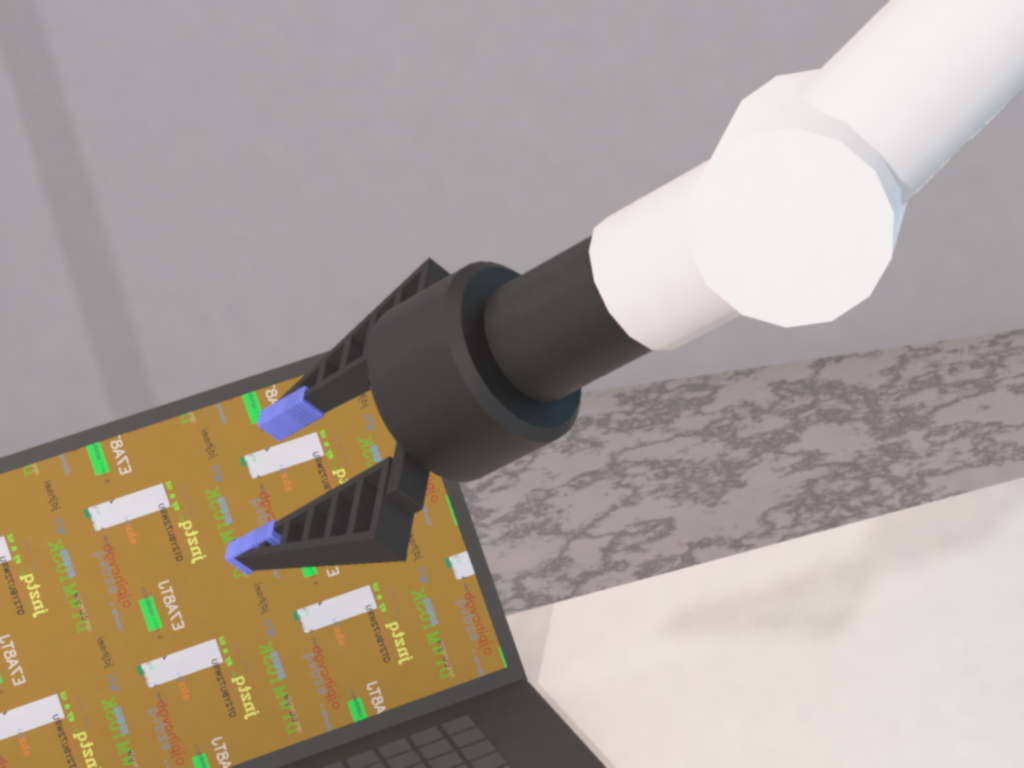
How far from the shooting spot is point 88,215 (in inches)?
170.14

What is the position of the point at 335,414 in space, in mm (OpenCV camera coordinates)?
(-101, 17, 1514)

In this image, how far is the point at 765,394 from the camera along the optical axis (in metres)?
4.03

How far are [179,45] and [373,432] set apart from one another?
108.39 inches

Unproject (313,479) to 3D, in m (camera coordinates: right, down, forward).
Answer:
(-0.113, 0.054, 1.507)

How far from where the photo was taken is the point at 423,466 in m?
0.92

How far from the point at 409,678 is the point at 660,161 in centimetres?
262.7

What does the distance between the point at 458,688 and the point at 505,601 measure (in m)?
2.01

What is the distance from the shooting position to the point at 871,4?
12.796ft

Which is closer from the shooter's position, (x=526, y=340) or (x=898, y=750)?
(x=526, y=340)

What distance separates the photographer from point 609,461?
391.6 centimetres

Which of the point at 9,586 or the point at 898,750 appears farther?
the point at 9,586

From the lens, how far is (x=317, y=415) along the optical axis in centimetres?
100.3

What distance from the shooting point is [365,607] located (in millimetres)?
1503

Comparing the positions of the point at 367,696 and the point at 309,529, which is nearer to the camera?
the point at 309,529

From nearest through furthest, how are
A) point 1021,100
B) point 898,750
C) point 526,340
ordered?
1. point 526,340
2. point 898,750
3. point 1021,100

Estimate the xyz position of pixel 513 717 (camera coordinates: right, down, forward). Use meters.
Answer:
(0.001, 0.185, 1.471)

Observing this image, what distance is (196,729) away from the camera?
1476 millimetres

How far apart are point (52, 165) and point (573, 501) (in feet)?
3.64

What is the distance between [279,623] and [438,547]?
101 millimetres

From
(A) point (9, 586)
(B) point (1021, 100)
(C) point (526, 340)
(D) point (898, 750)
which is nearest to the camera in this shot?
(C) point (526, 340)

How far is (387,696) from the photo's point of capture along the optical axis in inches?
58.99

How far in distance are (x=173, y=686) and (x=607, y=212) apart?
269.5cm
